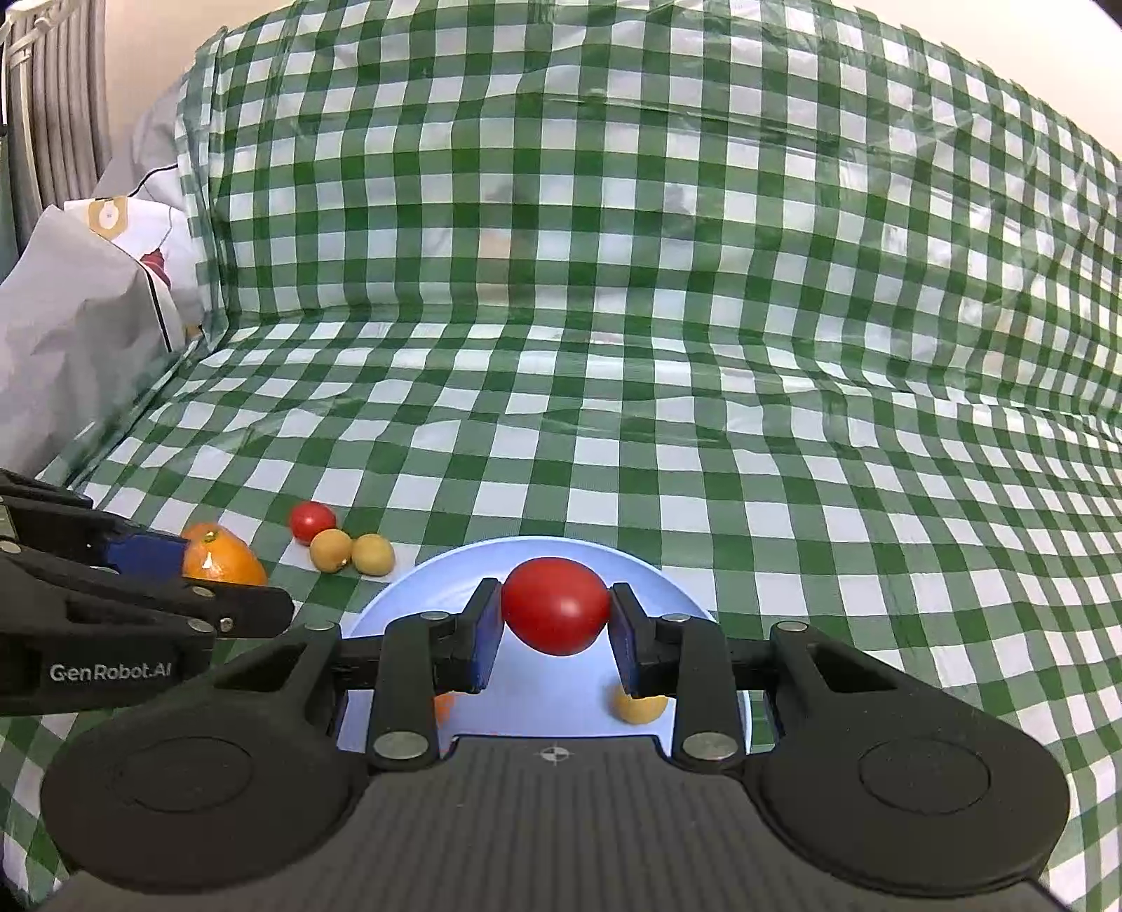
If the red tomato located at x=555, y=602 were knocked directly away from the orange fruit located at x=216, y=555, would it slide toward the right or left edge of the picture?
right
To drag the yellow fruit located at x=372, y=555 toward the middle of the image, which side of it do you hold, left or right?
right
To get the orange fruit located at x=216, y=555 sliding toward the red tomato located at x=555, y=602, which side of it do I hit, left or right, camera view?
left
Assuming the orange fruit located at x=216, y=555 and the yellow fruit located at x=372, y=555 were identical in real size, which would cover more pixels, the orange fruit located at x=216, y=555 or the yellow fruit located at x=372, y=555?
the orange fruit
